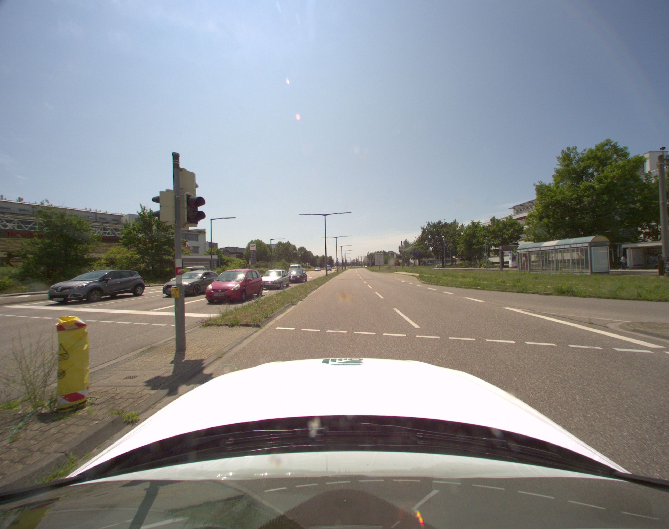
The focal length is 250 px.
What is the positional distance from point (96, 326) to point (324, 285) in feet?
51.4

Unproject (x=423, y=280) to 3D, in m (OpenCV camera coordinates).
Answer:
(8.09, 1.60, 23.89)

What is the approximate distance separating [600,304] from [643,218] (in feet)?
118

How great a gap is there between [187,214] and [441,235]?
74.3m

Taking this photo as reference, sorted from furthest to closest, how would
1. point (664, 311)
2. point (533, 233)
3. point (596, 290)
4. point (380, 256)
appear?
point (380, 256) > point (533, 233) > point (596, 290) > point (664, 311)

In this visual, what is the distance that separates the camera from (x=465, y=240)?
55.9 metres

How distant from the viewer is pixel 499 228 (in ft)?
154

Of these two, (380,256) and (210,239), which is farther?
(380,256)

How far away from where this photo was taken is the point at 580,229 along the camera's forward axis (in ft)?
110

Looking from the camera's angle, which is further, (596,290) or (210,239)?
(210,239)

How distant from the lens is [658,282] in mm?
13393

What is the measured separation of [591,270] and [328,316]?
72.6 feet

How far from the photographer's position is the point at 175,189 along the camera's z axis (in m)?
4.82

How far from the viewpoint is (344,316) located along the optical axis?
25.3ft

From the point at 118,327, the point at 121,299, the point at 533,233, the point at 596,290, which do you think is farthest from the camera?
the point at 533,233

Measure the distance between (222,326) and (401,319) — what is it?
488 cm

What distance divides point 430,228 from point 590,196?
43037 millimetres

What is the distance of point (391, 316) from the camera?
7.64 metres

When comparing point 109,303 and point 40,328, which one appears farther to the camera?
point 109,303

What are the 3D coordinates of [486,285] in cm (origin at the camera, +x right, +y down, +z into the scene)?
(944, 141, 1599)

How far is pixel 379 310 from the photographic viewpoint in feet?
29.1

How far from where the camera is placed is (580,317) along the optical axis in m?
7.01

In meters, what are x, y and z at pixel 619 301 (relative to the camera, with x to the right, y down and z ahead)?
(10.83, 1.47, 9.67)
